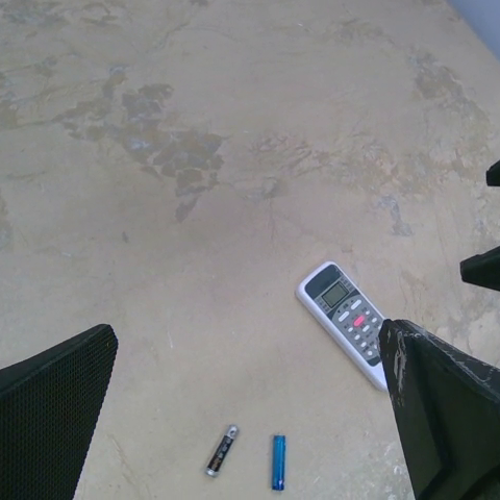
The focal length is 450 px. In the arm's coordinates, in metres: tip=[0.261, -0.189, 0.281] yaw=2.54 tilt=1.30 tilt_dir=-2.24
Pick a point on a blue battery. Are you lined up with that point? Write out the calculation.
Blue battery: at (278, 469)
Spot straight below the gripper: (190, 414)
Error right in the picture ≈ 0.076 m
Error up in the picture ≈ -0.042 m
Picture right, in the arm's axes = (cos(yaw), sin(yaw)) = (cos(2.54), sin(2.54)) = (-0.824, 0.566)
Picture up, in the arm's axes = (-sin(yaw), cos(yaw)) = (-0.566, -0.824)
Move = error right × picture right + error up × picture up = 0.076 × (-0.824, 0.566) + (-0.042) × (-0.566, -0.824) = (-0.039, 0.078) m
New position = tip + move = (0.261, -0.189) + (-0.039, 0.078) = (0.222, -0.111) m
Distance to move = √((-0.039)² + 0.078²) = 0.087 m
Lined up (within 0.02 m)? 0.087 ≥ 0.02, so no
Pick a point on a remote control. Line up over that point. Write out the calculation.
Remote control: at (333, 299)
Spot straight below the gripper: (190, 414)
Error right in the picture ≈ 0.129 m
Error up in the picture ≈ 0.109 m
Picture right, in the arm's axes = (cos(yaw), sin(yaw)) = (cos(2.54), sin(2.54)) = (-0.824, 0.566)
Picture up, in the arm's axes = (-sin(yaw), cos(yaw)) = (-0.566, -0.824)
Move = error right × picture right + error up × picture up = 0.129 × (-0.824, 0.566) + 0.109 × (-0.566, -0.824) = (-0.168, -0.017) m
New position = tip + move = (0.261, -0.189) + (-0.168, -0.017) = (0.093, -0.206) m
Distance to move = √((-0.168)² + (-0.017)²) = 0.169 m
Lined up before the move (within 0.02 m)? 0.169 ≥ 0.02, so no
